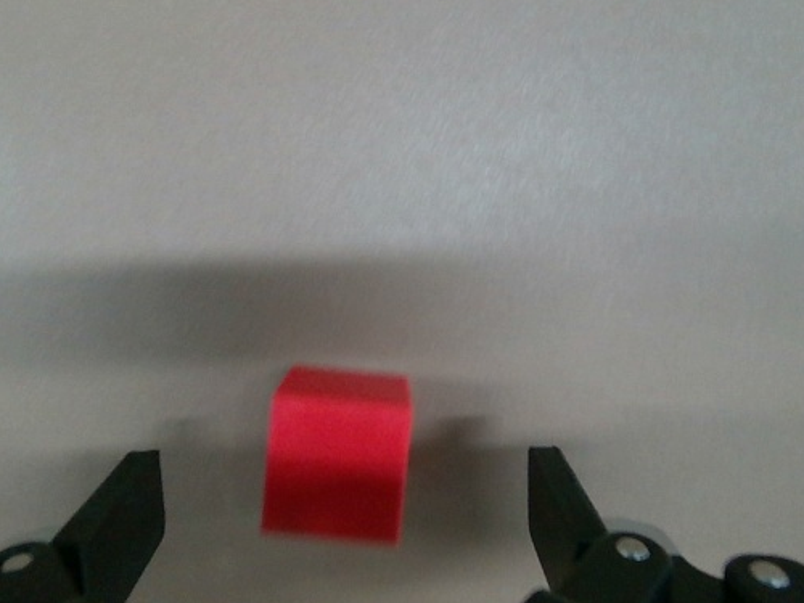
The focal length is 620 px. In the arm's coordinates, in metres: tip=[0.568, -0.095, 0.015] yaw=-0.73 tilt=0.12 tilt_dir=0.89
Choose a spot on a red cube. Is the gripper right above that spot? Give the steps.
Red cube: at (338, 454)
Going straight down, the gripper lands at: (345, 460)
Offset right in the image: about 0.000 m
Offset up in the image: about 0.006 m
Image right, in the arm's axes = (cos(yaw), sin(yaw)) = (cos(-0.73), sin(-0.73)) = (0.745, -0.667)
Image up, in the arm's axes = (-sin(yaw), cos(yaw)) = (0.667, 0.745)
Move = offset right * image right + offset up * image up = 0.000 * (0.745, -0.667) + 0.006 * (0.667, 0.745) = (0.004, 0.004) m
New position = tip + move = (0.568, -0.095) + (0.004, 0.004) = (0.572, -0.091) m
Length of the move = sqrt(0.004^2 + 0.004^2) = 0.006 m
Lined up (within 0.02 m)? 0.006 < 0.02, so yes
